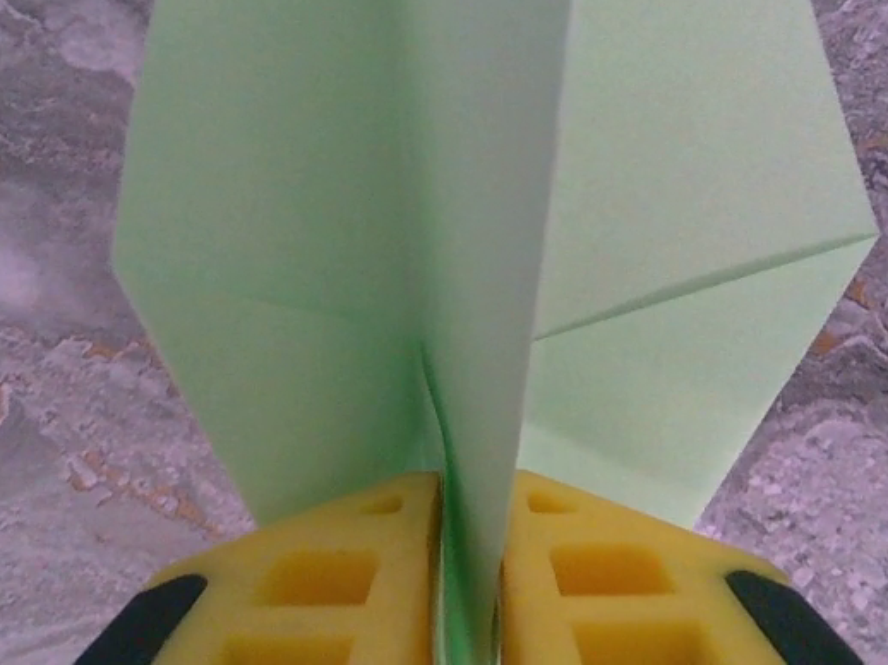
My fingers vs the plane near (x=412, y=151): how far apart, left to right? left by 0.7 centimetres
How far does the hand need to go straight ahead to be even with the plane near (x=412, y=151)? 1.4 centimetres
